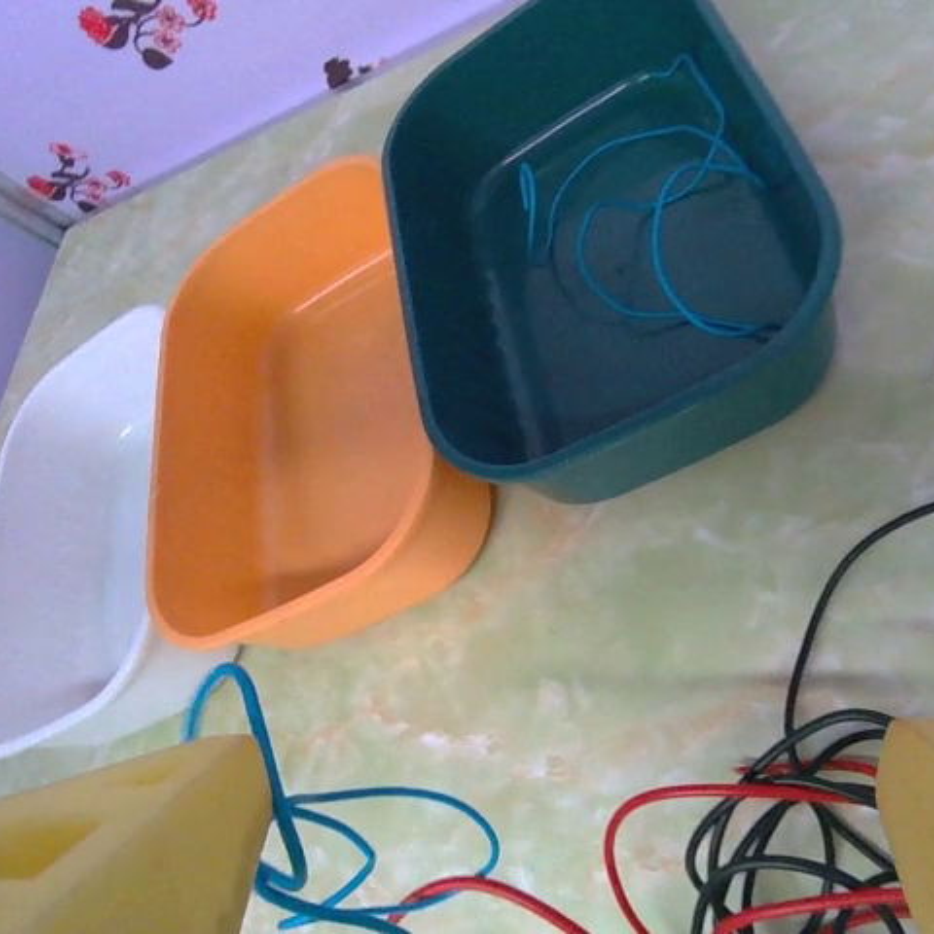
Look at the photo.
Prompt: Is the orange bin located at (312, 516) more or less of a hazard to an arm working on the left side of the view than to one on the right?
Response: more

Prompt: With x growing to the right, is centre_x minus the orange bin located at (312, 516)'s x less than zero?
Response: no

